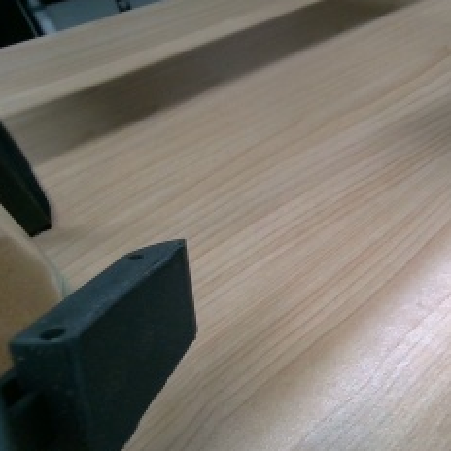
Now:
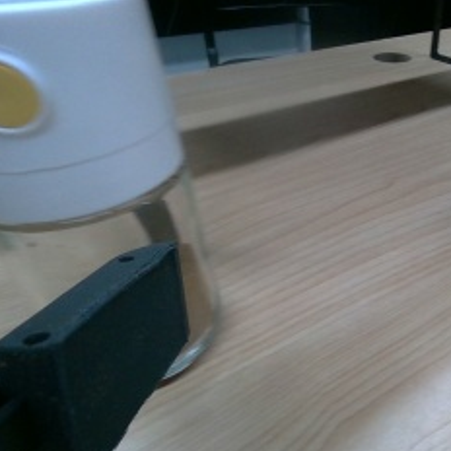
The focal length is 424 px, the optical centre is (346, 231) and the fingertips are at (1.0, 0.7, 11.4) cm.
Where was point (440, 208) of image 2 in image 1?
[353, 140]
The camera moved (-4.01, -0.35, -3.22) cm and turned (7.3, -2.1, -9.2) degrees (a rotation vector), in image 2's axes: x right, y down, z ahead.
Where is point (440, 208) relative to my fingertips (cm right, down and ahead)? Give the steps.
Same point in image 1: (353, 140)
Lens distortion: small
With the camera's turn undone = (353, 140) rotated by (-7.3, 2.1, 9.2) degrees = (378, 198)
Disparity in x = 378 - 440 = -62 px
Pixels from centre = 378 - 346 = 32 px
Depth = (focal length * move right - pixels from centre * move ahead) / disparity = (424 * (-4.01) - 32 * (-3.22)) / (-62) = (-1700.24 - (-103.04)) / (-62) = -1597.2 / (-62) = 25.8 cm
Right of the camera = (x - centre x) * depth / focal length = (440 - 346) * 25.8 / 424 = 5.7 cm
Down from the camera = (y - centre y) * depth / focal length = (208 - 231) * 25.8 / 424 = -1.4 cm
Offset = (right, down, depth) - fingertips = (5.7, -1.4, 25.8) - (1.0, 0.7, 11.4) = (4.7, -2.1, 14.4) cm
Between the fingers? no
